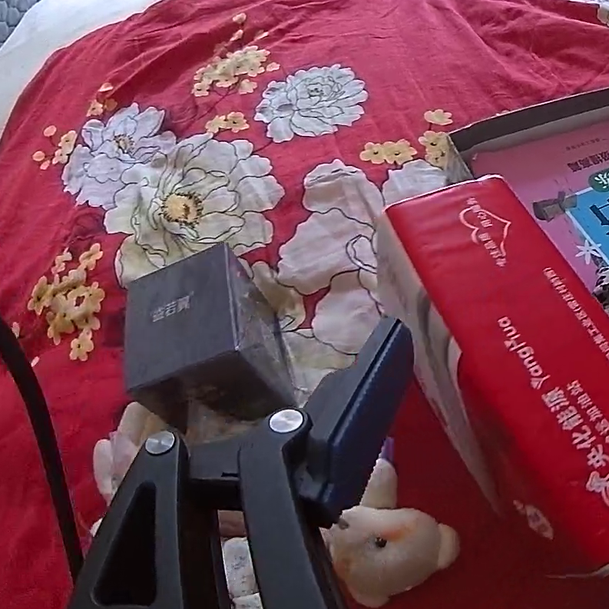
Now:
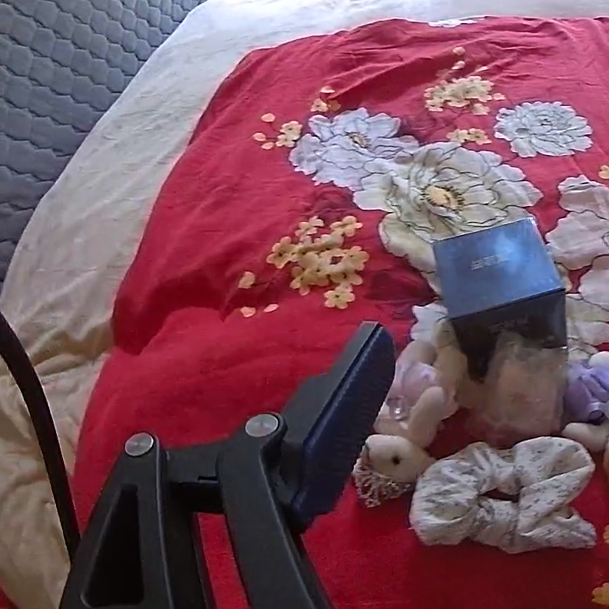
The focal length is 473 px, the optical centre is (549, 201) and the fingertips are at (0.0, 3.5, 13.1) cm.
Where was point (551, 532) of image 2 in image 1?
out of view
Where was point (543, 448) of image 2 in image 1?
[243, 554]
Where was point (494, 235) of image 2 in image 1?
[186, 268]
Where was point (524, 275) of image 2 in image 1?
[207, 327]
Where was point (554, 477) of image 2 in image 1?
[253, 594]
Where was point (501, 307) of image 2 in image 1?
[179, 374]
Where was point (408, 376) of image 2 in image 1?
[116, 453]
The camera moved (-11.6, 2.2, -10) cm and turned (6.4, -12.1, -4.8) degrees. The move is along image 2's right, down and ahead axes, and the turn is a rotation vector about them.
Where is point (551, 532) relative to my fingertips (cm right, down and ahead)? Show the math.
Match in image 1: out of view, so can't triangulate
Depth by eye ≈ 20.1 cm
Right of the camera ≈ 0.1 cm
Down from the camera ≈ 17.1 cm
From the fingertips = (right, down, depth) − fingertips = (0.1, 17.1, 20.1) − (0.0, 3.5, 13.1) = (0.1, 13.6, 7.0) cm
Between the fingers? no
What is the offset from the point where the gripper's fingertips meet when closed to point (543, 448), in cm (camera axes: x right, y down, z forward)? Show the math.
Match in image 1: (243, 554)
Lens distortion: too large to triangulate
Depth by eye ≈ 24.0 cm
Right of the camera ≈ -0.3 cm
Down from the camera ≈ 13.8 cm
From the fingertips = (right, down, depth) − fingertips = (-0.3, 13.8, 24.0) − (0.0, 3.5, 13.1) = (-0.3, 10.3, 10.9) cm
Between the fingers? no
